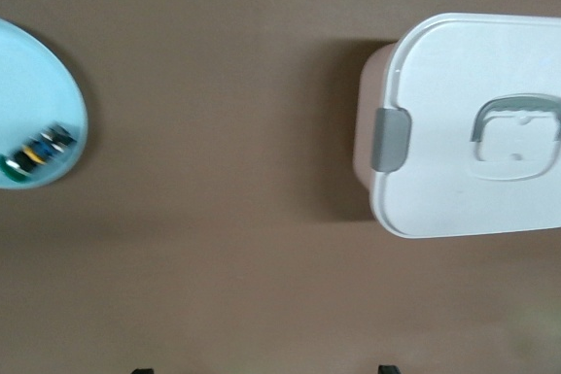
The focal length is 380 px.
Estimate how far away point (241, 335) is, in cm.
64.0
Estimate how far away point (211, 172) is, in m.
0.51
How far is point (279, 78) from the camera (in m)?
0.48
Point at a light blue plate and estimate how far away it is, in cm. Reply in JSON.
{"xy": [29, 93], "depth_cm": 42.7}
